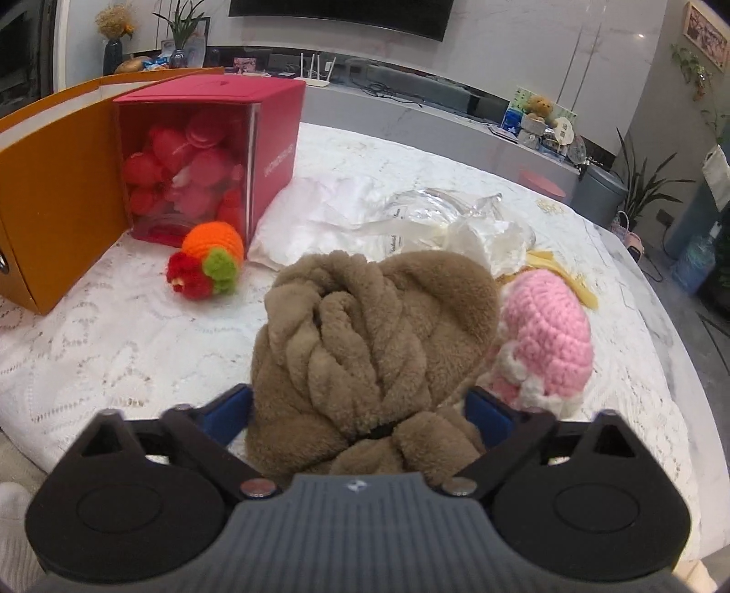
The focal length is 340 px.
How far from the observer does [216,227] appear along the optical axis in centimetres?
19.5

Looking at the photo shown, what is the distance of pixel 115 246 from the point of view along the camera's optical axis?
0.715ft

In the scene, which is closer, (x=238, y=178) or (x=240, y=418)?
(x=240, y=418)

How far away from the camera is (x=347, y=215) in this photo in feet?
0.842

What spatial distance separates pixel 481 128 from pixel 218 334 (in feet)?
5.430

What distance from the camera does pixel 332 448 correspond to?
10.2 centimetres

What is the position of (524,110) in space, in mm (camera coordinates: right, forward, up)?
(859, 1414, 1038)

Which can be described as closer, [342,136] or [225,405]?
[225,405]

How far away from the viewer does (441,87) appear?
149.9 cm

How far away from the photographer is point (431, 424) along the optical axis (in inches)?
3.84

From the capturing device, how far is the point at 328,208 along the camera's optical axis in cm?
26.1

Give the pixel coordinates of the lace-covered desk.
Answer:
(114,347)

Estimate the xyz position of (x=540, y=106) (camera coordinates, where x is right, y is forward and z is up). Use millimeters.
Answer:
(927, 1351, 1038)

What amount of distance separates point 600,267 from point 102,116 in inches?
20.58

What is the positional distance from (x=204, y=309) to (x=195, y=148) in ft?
0.351

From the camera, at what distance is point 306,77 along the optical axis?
59.92 inches

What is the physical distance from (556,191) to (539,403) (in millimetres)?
1397
